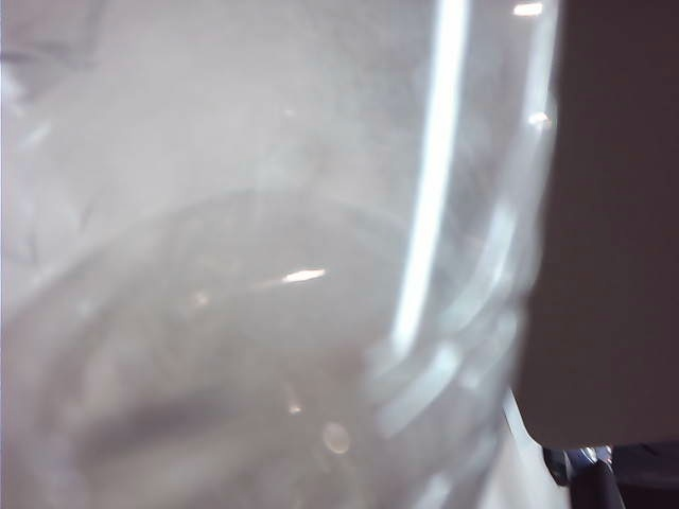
dist pixel (601, 365) to pixel (627, 116)?
Options: 72 cm | 25 cm | 42 cm | 122 cm
25 cm
What's the depth to pixel (529, 372)?
Options: 54 cm | 30 cm
54 cm
how far away is pixel (596, 65) from the camera in this shot
Options: 81 cm | 149 cm | 44 cm
44 cm
In three-dimensional space, how far apart are pixel (545, 423) and pixel (550, 301)?
Options: 14 cm | 8 cm
14 cm
Depth to pixel (601, 365), please.
Options: 50 cm | 189 cm | 97 cm | 26 cm
50 cm
